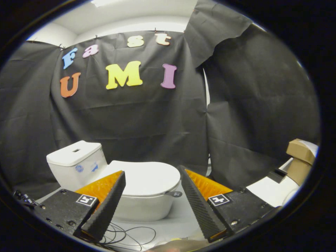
measured depth of the toilet lid at (x=146, y=176) (m): 0.531
far object the black cloth wall at (x=138, y=115) vs the tank at (x=76, y=164): black cloth wall
pixel (x=98, y=166)-to-pixel (x=128, y=75) depth gap (m): 0.484
measured depth of pixel (x=131, y=147) (m): 1.191
